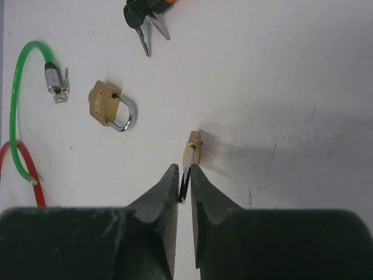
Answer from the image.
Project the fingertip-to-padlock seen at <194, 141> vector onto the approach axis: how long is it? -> ~3.3 cm
